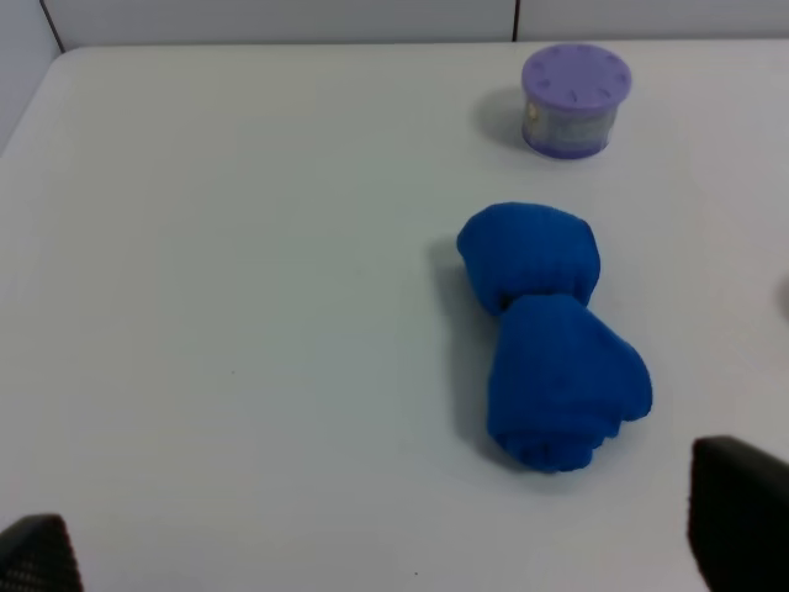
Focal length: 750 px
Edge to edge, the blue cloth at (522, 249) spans 7.4 centimeters.
